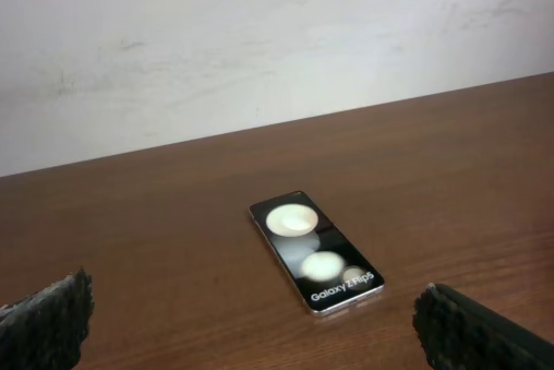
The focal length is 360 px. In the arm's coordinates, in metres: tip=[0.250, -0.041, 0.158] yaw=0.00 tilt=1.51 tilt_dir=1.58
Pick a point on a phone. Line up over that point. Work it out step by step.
Phone: at (334, 277)
Going straight down, the gripper lands: below the image
Error right in the image ≈ 0.043 m
Error up in the image ≈ 0.160 m
Image right, in the arm's axes = (cos(yaw), sin(yaw)) = (cos(0.00), sin(0.00)) = (1.000, 0.000)
Image up, in the arm's axes = (-sin(yaw), cos(yaw)) = (0.000, 1.000)
Move = error right * image right + error up * image up = 0.043 * (1.000, 0.000) + 0.160 * (0.000, 1.000) = (0.043, 0.160) m
Target = tip + move = (0.250, -0.041) + (0.043, 0.160) = (0.293, 0.119) m
Distance to move = sqrt(0.043^2 + 0.160^2) = 0.166 m
Lined up before moving (within 0.02 m)? 0.166 >= 0.02, so no
